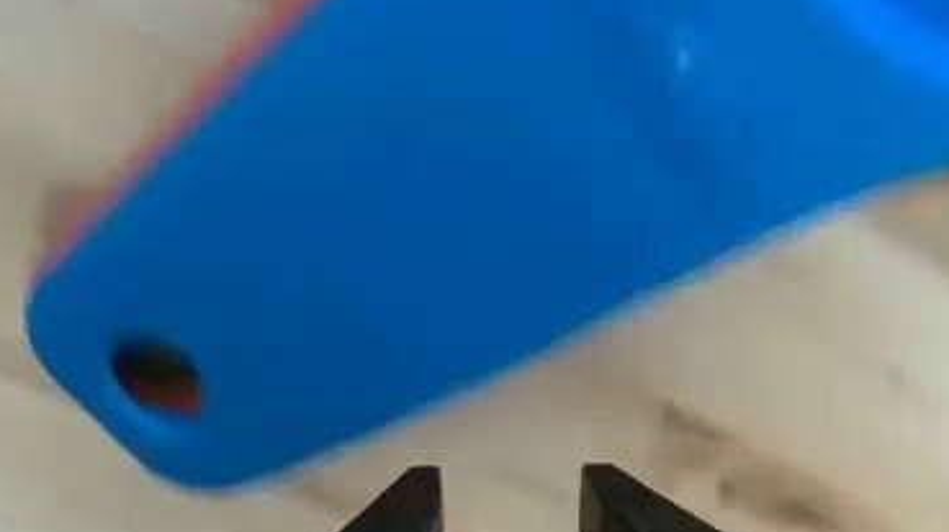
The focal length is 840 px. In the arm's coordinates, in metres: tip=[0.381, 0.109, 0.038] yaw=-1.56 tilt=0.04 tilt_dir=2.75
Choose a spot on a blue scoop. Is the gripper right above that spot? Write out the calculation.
Blue scoop: pixel (595, 75)
Going straight down, the gripper lands at: (508, 364)
Gap right in the picture: about 0.002 m
Gap up in the picture: about 0.055 m
Picture right, in the arm's axes = (cos(yaw), sin(yaw)) = (cos(-1.56), sin(-1.56)) = (0.011, -1.000)
Picture up, in the arm's axes = (-sin(yaw), cos(yaw)) = (1.000, 0.011)
Move = gap right * picture right + gap up * picture up = 0.002 * (0.011, -1.000) + 0.055 * (1.000, 0.011) = (0.055, -0.001) m
Target = tip + move = (0.381, 0.109) + (0.055, -0.001) = (0.436, 0.108) m
Length of the move = sqrt(0.055^2 + (-0.001)^2) = 0.055 m
Lined up (within 0.02 m)? 0.055 >= 0.02, so no
